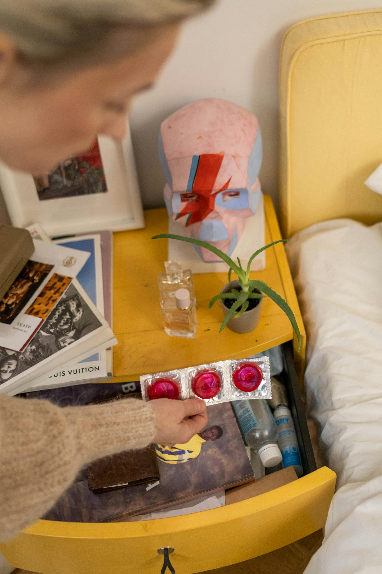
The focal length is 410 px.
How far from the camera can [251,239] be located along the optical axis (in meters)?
0.93

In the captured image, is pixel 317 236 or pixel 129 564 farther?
pixel 317 236

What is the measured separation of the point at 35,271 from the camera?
90 centimetres

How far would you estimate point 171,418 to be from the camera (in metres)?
0.68

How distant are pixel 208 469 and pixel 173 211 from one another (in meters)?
0.52

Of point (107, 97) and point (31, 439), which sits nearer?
point (107, 97)

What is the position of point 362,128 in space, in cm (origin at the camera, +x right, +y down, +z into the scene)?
(37, -35, 89)

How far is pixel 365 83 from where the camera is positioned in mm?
819

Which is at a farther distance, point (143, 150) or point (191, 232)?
point (143, 150)

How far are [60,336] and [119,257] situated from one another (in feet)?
0.90

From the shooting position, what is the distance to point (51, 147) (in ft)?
0.89

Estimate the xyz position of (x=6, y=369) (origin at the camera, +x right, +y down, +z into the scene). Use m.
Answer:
(-0.35, 0.16, 0.77)

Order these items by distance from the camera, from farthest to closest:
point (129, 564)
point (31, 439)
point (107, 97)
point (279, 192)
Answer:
1. point (279, 192)
2. point (129, 564)
3. point (31, 439)
4. point (107, 97)

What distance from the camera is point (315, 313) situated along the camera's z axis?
0.90m

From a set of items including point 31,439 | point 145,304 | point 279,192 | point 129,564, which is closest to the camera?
point 31,439

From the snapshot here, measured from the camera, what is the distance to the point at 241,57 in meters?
0.85

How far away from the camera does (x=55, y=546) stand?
0.67m

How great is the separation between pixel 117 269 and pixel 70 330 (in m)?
0.22

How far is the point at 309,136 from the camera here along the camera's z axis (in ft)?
2.94

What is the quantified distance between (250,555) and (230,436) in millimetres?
217

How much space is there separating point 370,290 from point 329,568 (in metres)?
0.54

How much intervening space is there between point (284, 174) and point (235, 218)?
0.24 metres

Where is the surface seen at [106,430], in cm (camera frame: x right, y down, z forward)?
(-12, 21, 59)
